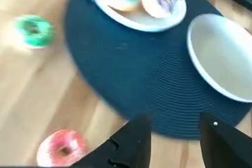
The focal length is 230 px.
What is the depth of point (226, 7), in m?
0.60
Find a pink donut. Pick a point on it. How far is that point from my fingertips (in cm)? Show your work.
Where the fingertips would meet: at (180, 123), depth ≈ 11.0 cm
Pink donut: at (61, 148), depth ≈ 24.8 cm
Forward = object depth - fingertip depth = 24.8 - 11.0 = 13.8 cm
Right of the fingertips ≈ -11.6 cm
Down from the fingertips ≈ 5.2 cm
Straight-line distance = sqrt(forward^2 + right^2 + down^2) = sqrt(13.8^2 + (-11.6)^2 + 5.2^2) = 18.8 cm
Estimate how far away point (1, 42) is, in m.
0.29
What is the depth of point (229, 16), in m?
0.58
